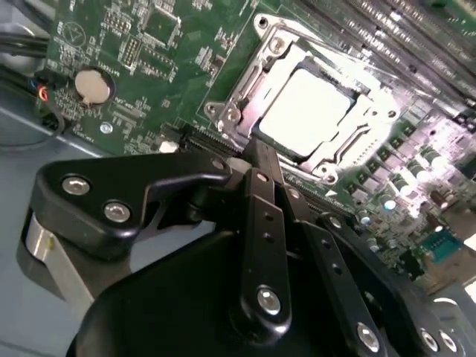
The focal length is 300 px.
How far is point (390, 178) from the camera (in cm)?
20.3
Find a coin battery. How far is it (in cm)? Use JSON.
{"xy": [93, 85], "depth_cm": 16.9}
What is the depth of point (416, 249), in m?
0.24
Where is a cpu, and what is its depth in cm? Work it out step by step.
Pixel: (305, 111)
Edges: (285, 146), (328, 83)
Size in pixels = sqrt((328 - 285)^2 + (146 - 83)^2) = 76 px
Physical size: about 4.3 cm
Depth = focal length * physical size / size in pixels = 300 * 4.3 / 76 = 17.0 cm
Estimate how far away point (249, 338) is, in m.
0.06
